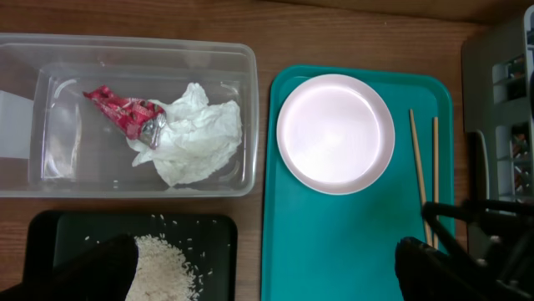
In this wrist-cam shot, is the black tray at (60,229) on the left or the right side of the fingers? left
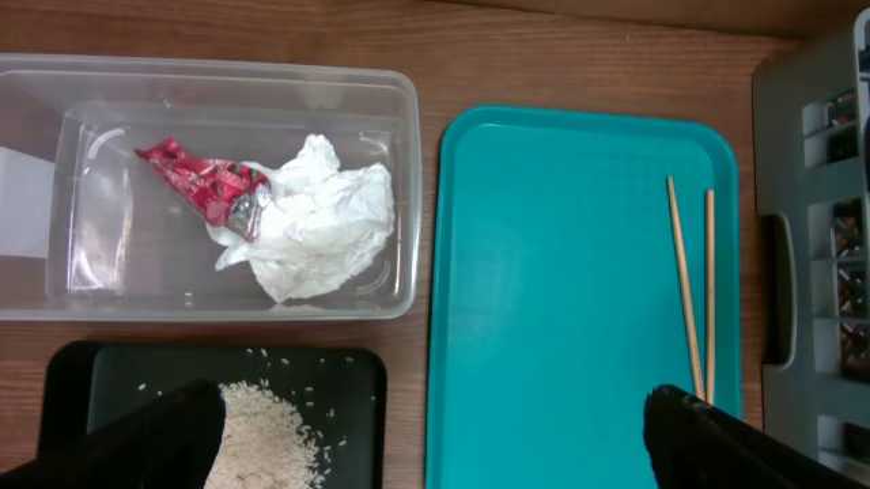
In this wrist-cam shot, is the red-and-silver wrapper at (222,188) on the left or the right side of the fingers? left
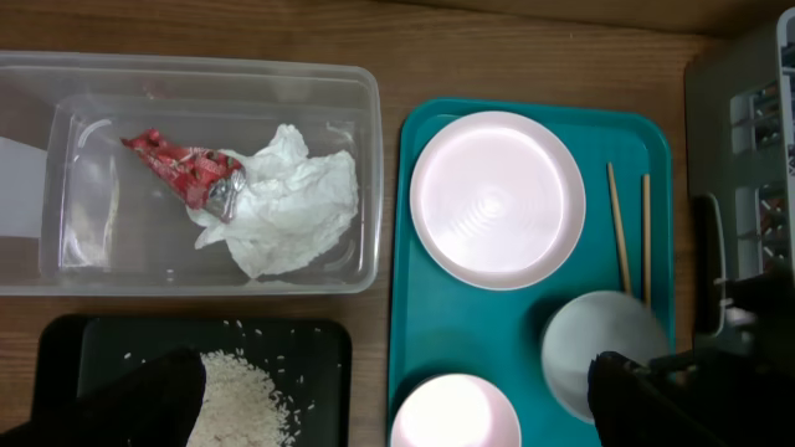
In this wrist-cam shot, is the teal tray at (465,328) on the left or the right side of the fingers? right
